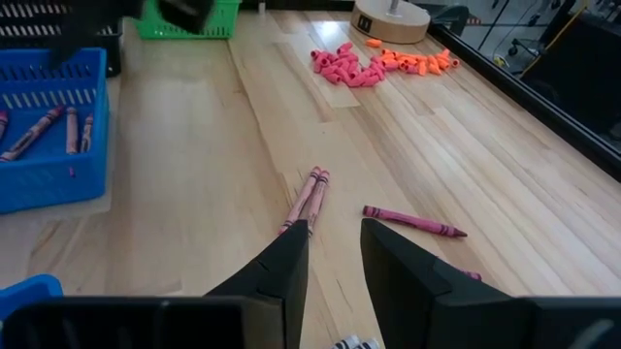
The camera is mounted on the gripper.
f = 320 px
**To make the brownish crayon seen at (x=33, y=134)'s bounding box enclose the pink crayon seen at (x=324, y=177) as well, do you extend it on the left or right side?**
right

**Coming at the brownish crayon seen at (x=33, y=134) from the side opposite the gripper: is that from the left or right in the image?**
left

**If this picture were projected onto a screen, which side would the blue tray seen at (x=37, y=183) be on for the audience in front: left or right?**
left

